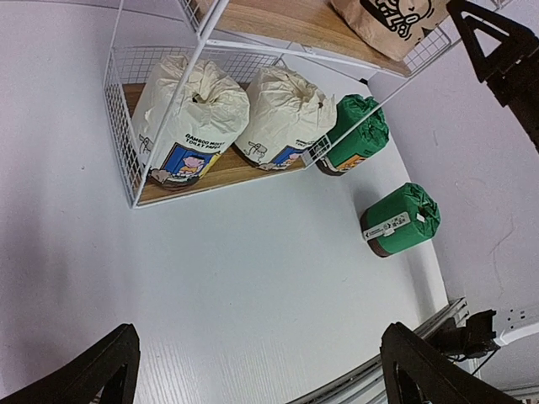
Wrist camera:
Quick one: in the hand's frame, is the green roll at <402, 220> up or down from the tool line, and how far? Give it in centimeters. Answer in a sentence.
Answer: The up/down offset of the green roll at <402, 220> from the tool axis, in the end effector's frame, is 13.9 cm down.
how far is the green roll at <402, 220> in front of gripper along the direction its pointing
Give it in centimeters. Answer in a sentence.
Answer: The approach depth from the fingertips to the green roll at <402, 220> is about 32.5 cm.
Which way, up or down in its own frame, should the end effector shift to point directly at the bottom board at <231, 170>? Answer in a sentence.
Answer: In gripper coordinates, pointing straight at the bottom board at <231, 170> requires the gripper to move down.
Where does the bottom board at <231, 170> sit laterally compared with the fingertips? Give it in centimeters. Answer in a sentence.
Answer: Relative to the jaws, the side-to-side position of the bottom board at <231, 170> is 4.3 cm left.
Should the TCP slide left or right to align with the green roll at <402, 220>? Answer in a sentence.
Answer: With respect to the fingers, the green roll at <402, 220> is located on the right.
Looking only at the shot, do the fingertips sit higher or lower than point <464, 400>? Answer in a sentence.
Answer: The fingertips are higher in the shot.
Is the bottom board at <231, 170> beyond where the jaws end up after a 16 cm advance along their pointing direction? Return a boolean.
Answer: True
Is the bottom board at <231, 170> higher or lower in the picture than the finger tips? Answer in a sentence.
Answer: The bottom board at <231, 170> is higher in the picture.
